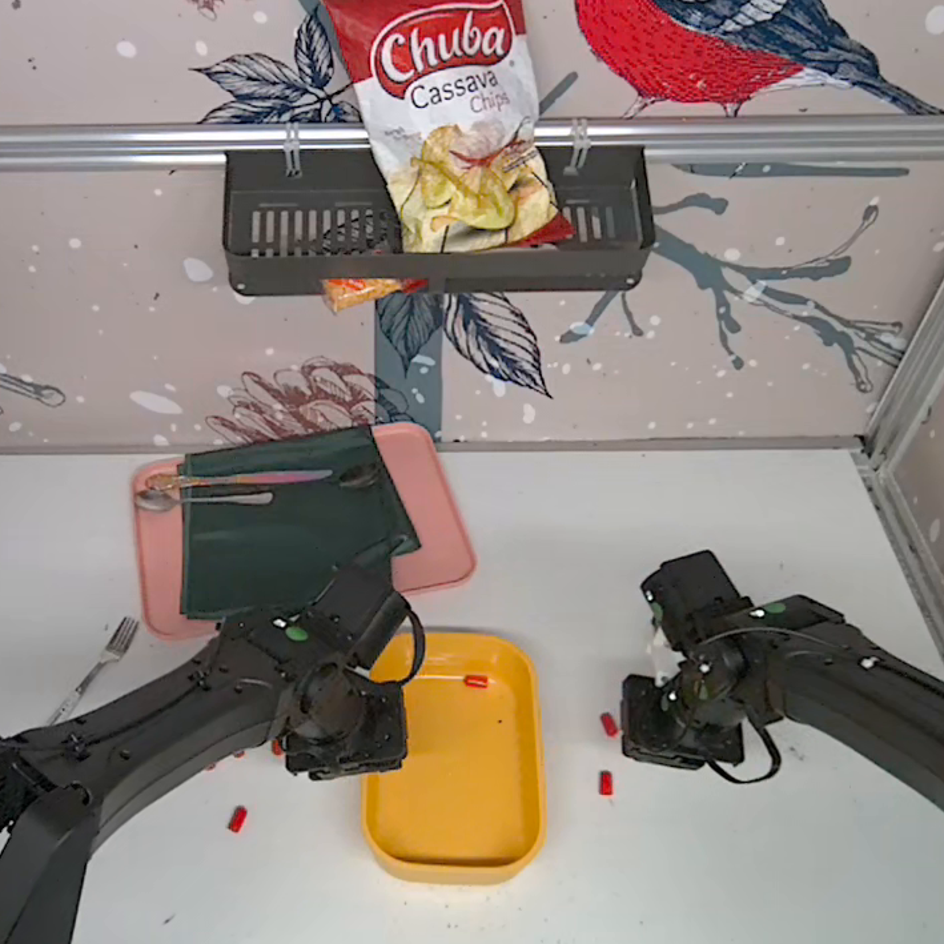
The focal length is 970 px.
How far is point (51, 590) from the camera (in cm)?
109.5
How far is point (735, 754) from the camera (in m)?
0.814
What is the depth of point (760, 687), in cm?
65.6
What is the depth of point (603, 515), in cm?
116.4
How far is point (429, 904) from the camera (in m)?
0.869
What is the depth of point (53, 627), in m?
1.068
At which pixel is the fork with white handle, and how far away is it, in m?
(119, 643), 1.052 m
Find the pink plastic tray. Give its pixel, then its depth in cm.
(442, 555), 111.1 cm
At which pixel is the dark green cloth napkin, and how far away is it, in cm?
(231, 553), 112.2 cm
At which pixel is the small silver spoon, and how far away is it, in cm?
(152, 498), 116.3 cm
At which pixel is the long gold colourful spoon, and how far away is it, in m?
(161, 477), 1.204 m
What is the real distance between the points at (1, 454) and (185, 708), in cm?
78.9
